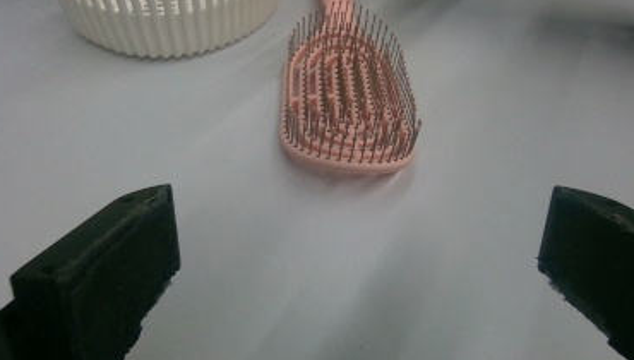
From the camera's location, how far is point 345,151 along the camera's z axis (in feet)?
0.60

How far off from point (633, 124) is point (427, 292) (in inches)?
8.25

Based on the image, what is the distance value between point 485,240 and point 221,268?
4.81 inches

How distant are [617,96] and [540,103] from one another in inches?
2.76

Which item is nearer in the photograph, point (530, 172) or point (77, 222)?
point (77, 222)

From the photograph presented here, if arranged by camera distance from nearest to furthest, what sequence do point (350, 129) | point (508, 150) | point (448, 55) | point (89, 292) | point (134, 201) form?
1. point (89, 292)
2. point (134, 201)
3. point (350, 129)
4. point (508, 150)
5. point (448, 55)

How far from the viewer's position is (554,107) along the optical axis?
24.9 cm

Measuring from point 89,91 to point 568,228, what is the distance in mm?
233

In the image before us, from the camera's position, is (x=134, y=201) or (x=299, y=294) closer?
(x=134, y=201)

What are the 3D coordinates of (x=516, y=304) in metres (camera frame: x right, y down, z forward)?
(0.086, 0.053, 0.157)

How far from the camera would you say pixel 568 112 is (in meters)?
0.25

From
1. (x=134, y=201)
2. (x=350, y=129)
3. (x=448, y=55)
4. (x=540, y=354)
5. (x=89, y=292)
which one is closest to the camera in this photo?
(x=89, y=292)

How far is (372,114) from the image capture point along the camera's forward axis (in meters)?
0.20

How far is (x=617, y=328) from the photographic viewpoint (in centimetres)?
6.8

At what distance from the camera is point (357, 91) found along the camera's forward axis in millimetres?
214

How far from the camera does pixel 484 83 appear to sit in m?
0.26

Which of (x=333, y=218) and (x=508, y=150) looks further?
(x=508, y=150)

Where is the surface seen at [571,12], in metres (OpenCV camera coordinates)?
(0.244, -0.160, 0.345)

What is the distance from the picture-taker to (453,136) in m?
0.22

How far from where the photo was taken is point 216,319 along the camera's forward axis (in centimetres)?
14.2

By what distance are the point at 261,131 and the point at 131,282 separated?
141 millimetres

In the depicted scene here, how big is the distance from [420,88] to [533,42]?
5.37 inches

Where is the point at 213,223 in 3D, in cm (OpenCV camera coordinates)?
(-4.6, 1.9, 16.7)
